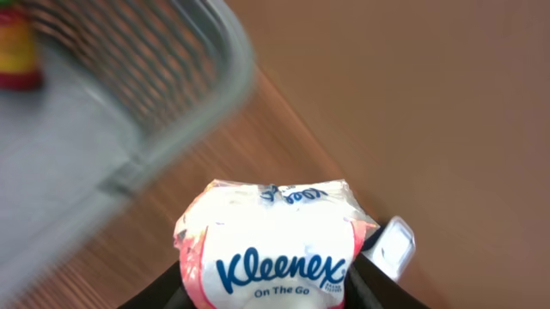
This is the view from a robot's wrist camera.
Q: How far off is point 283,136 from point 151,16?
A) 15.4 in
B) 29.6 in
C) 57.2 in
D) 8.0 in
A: A
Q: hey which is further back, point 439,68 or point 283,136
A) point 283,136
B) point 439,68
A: A
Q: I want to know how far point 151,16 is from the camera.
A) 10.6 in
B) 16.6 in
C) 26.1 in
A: A
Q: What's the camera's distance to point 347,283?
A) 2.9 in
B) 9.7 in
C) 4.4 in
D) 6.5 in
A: A
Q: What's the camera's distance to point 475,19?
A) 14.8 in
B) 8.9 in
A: A
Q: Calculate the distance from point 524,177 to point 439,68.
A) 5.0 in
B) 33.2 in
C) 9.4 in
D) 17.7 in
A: C
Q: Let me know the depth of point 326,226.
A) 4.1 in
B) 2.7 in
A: B
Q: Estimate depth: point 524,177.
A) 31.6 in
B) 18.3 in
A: B
